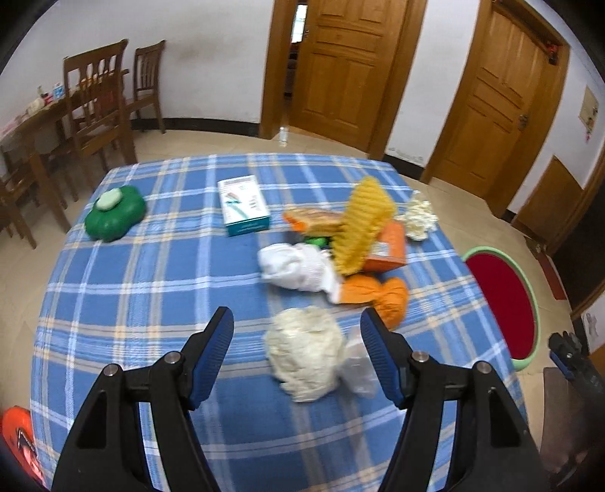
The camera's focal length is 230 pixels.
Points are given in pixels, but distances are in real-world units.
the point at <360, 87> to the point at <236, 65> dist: 1.0 m
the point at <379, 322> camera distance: 0.1 m
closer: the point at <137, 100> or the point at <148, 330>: The point at <148, 330>
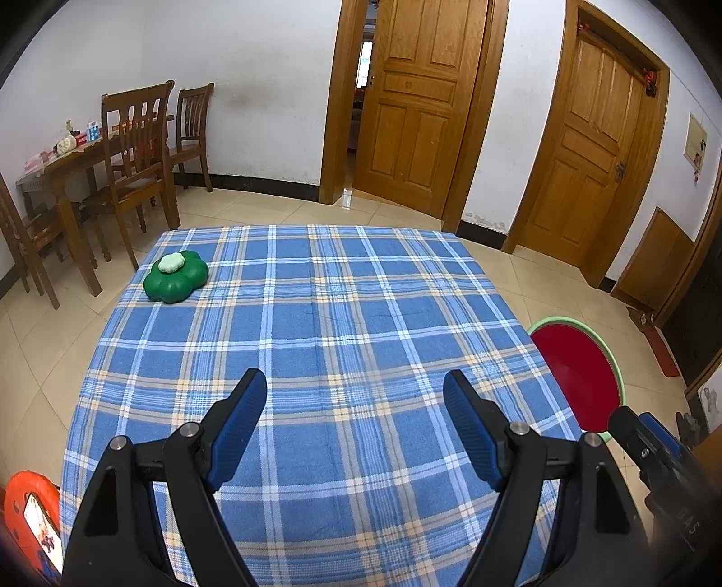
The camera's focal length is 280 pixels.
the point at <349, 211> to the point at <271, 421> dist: 1.8 m
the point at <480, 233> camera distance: 1.7 m
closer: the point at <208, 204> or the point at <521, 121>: The point at <521, 121>
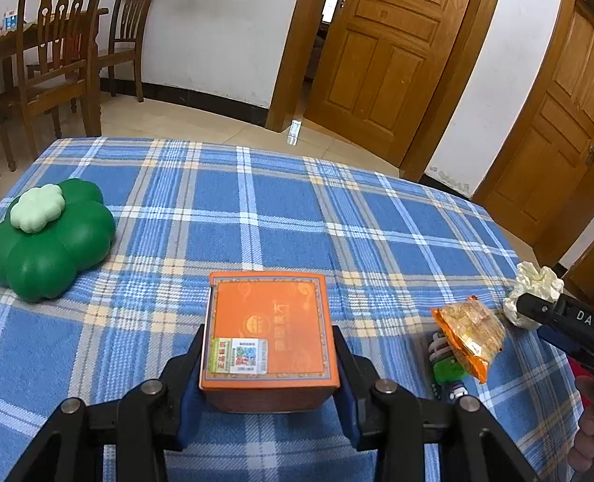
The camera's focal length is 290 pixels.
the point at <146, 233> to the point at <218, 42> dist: 1.8 m
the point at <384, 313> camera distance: 0.2 m
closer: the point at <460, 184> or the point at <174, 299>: The point at <174, 299>
